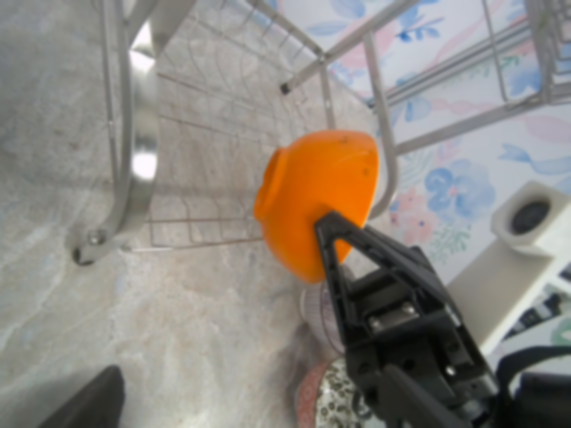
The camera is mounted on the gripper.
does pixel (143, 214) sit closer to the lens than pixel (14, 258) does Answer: Yes.
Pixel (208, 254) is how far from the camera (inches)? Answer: 11.4 in.
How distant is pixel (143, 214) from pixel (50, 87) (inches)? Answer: 7.1 in.
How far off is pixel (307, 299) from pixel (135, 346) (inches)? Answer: 9.1 in.
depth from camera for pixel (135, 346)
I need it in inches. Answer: 8.5 in.
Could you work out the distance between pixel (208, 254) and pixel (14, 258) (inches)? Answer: 6.4 in.
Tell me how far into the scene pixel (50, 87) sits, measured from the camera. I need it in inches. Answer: 8.0 in.
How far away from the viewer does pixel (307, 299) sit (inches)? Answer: 15.1 in.
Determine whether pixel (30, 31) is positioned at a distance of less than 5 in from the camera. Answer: No.
